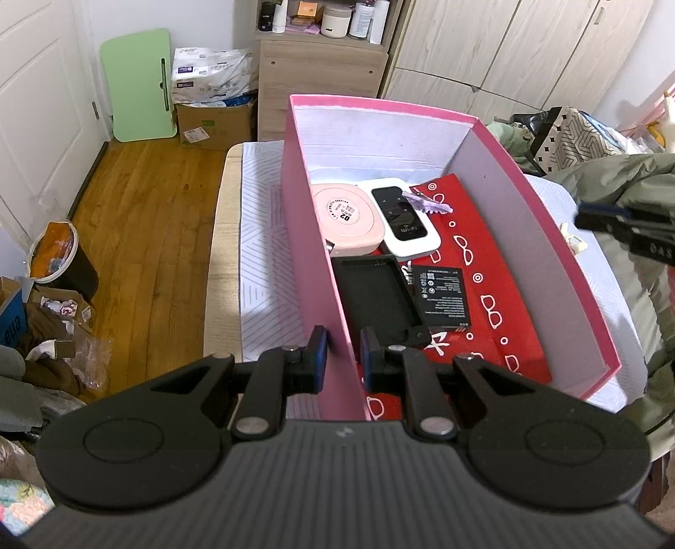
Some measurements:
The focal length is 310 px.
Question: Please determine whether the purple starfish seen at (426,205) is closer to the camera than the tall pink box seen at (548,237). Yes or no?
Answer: No

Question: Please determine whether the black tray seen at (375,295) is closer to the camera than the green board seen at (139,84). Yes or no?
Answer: Yes

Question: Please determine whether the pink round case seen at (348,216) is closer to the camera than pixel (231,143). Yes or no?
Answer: Yes

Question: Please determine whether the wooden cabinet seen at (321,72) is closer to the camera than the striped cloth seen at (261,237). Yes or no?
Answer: No

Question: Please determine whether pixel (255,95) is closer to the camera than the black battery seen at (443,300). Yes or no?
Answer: No

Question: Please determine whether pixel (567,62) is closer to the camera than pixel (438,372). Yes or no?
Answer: No

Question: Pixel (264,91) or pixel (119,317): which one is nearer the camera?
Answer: Pixel (119,317)

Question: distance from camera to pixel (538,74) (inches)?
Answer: Approx. 38.3 inches

